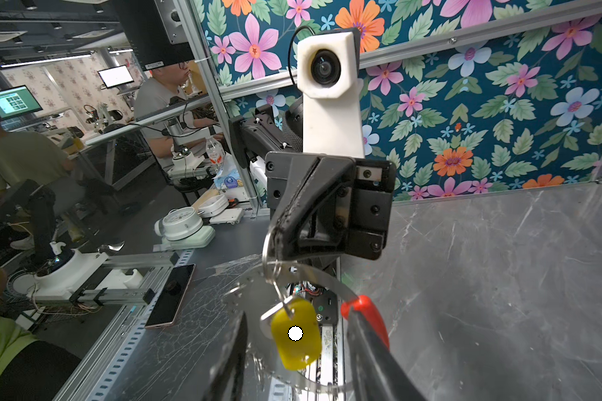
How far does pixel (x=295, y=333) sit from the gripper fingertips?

10 mm.

